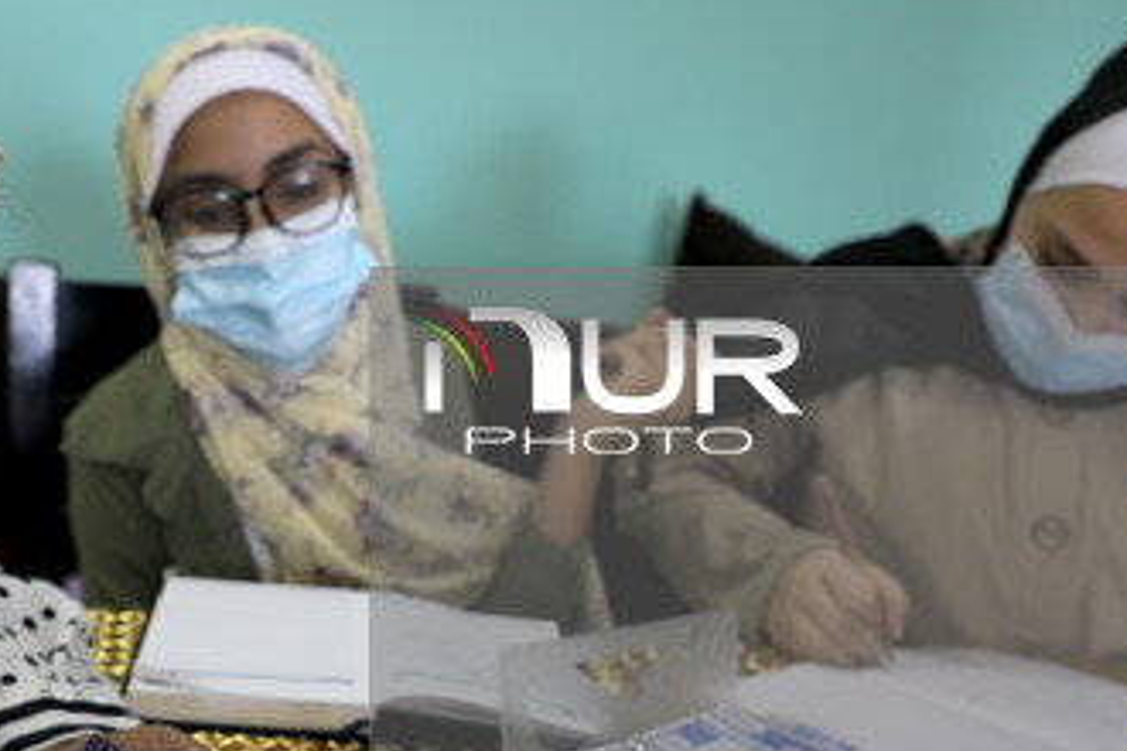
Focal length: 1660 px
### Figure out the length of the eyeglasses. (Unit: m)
0.14 m

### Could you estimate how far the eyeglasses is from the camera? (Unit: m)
1.22 m

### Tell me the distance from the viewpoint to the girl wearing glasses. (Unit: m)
1.29 m

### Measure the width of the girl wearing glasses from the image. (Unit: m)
0.42 m

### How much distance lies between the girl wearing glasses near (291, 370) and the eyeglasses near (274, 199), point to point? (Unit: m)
0.14 m

